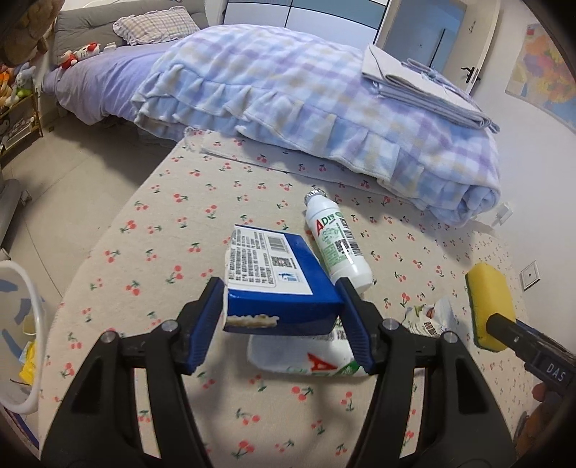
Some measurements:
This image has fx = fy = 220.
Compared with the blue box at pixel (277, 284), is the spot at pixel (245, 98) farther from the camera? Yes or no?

Yes

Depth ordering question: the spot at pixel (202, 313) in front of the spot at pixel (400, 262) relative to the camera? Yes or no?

Yes

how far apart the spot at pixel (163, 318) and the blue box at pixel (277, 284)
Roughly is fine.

106 mm

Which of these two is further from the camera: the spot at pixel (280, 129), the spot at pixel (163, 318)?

The spot at pixel (280, 129)

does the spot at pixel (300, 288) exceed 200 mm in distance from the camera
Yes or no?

No

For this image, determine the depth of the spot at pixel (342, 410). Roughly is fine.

126 mm

